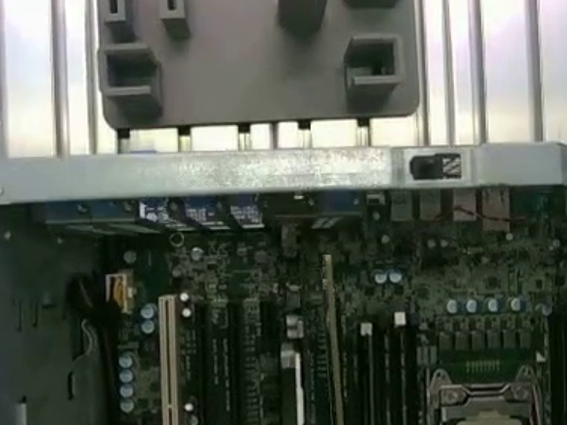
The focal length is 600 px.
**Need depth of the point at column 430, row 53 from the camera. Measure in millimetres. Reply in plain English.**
The point at column 430, row 53 sits 410mm from the camera.

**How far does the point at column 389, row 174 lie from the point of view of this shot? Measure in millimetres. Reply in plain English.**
The distance from the camera to the point at column 389, row 174 is 231mm.

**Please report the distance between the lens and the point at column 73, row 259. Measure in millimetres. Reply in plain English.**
Along the camera's viewing axis, the point at column 73, row 259 is 324mm out.

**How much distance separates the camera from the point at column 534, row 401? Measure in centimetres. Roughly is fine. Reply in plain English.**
From the lens, the point at column 534, row 401 is about 37cm away.

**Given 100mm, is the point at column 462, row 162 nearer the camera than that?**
No.

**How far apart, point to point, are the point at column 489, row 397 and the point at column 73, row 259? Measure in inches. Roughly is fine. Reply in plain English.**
The estimated distance from the point at column 73, row 259 to the point at column 489, row 397 is 10in.

